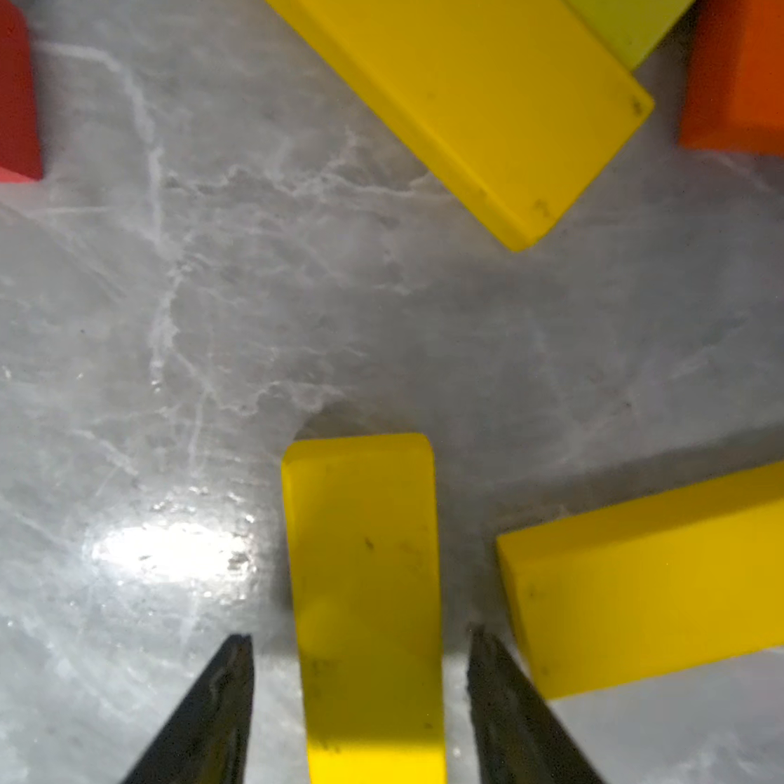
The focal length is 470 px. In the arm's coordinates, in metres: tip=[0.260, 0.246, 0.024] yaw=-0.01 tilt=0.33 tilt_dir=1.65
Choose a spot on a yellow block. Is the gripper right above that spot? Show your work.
Yellow block: at (362, 565)
Where the gripper would land: (343, 657)
Gap right in the picture ≈ 0.004 m
Gap up in the picture ≈ 0.019 m
Picture right, in the arm's axes = (cos(yaw), sin(yaw)) = (cos(-0.01), sin(-0.01)) = (1.000, -0.010)
Picture up, in the arm's axes = (-sin(yaw), cos(yaw)) = (0.010, 1.000)
Move = gap right × picture right + gap up × picture up = 0.004 × (1.000, -0.010) + 0.019 × (0.010, 1.000) = (0.004, 0.019) m
New position = tip + move = (0.260, 0.246) + (0.004, 0.019) = (0.264, 0.265) m
Length of the move = √(0.004² + 0.019²) = 0.019 m
Lined up (within 0.02 m)? 0.019 < 0.02, so yes
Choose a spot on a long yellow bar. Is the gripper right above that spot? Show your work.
Long yellow bar: at (468, 105)
Where the gripper would land: (343, 657)
Gap right in the picture ≈ 0.021 m
Gap up in the picture ≈ 0.097 m
Picture right, in the arm's axes = (cos(yaw), sin(yaw)) = (cos(-0.01), sin(-0.01)) = (1.000, -0.010)
Picture up, in the arm's axes = (-sin(yaw), cos(yaw)) = (0.010, 1.000)
Move = gap right × picture right + gap up × picture up = 0.021 × (1.000, -0.010) + 0.097 × (0.010, 1.000) = (0.022, 0.097) m
New position = tip + move = (0.260, 0.246) + (0.022, 0.097) = (0.282, 0.343) m
Length of the move = √(0.022² + 0.097²) = 0.099 m
Lined up (within 0.02 m)? 0.099 ≥ 0.02, so no
